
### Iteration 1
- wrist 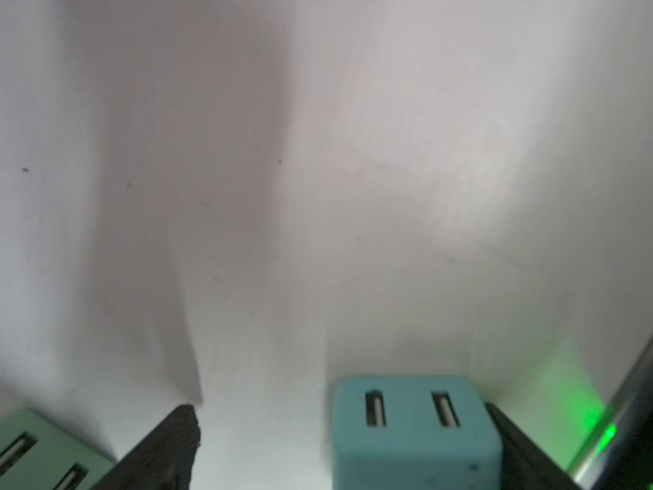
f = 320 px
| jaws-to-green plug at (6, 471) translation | 3.8 in to the left / 0.5 in down / 0.2 in back |

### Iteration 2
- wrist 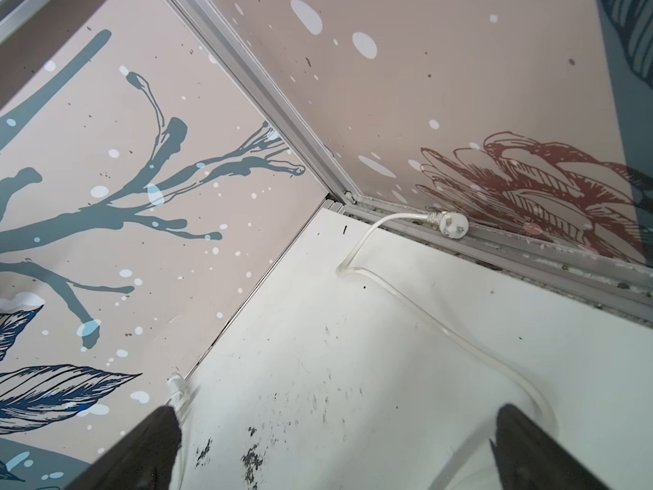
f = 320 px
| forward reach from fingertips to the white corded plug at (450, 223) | 11.3 in |
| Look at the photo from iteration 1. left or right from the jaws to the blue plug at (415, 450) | Right |
